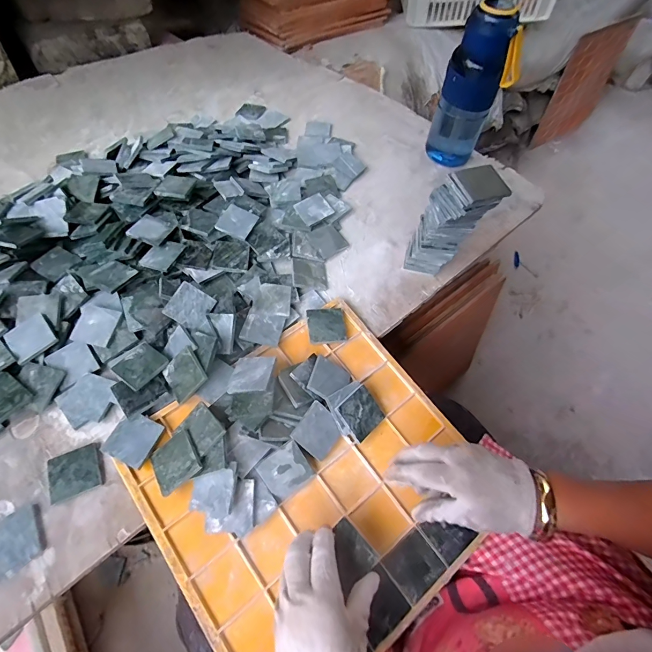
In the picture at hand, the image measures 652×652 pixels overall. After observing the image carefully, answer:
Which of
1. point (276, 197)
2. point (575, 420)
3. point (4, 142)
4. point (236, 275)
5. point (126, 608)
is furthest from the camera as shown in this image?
point (575, 420)

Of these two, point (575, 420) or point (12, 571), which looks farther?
point (575, 420)

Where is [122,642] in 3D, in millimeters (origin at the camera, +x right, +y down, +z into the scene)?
(-391, 608, 716)

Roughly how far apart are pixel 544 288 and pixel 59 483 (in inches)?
50.93

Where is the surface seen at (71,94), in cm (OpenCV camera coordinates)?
(-51.6, -46.9, 75.4)

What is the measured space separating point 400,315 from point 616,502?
0.297 meters

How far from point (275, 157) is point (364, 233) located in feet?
0.668

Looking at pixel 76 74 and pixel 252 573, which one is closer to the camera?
pixel 252 573

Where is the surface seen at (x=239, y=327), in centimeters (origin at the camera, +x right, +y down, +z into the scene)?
(-10.9, 0.2, 47.2)

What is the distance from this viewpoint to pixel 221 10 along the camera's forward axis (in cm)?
111.8

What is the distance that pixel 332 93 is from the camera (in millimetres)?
769

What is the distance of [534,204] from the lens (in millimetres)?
638

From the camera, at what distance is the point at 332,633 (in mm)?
285

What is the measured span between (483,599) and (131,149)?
784mm

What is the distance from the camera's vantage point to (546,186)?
1.605 meters

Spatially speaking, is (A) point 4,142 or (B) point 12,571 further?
(A) point 4,142

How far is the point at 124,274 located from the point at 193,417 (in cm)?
22.2

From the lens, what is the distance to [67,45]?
79.2 centimetres

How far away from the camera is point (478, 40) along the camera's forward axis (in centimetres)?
50.8

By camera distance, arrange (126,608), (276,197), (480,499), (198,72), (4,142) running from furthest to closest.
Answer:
1. (198,72)
2. (126,608)
3. (4,142)
4. (276,197)
5. (480,499)

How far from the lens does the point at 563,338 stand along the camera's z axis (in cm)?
105.9

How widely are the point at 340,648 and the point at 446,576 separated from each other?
5.90 inches

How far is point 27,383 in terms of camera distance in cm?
43.6
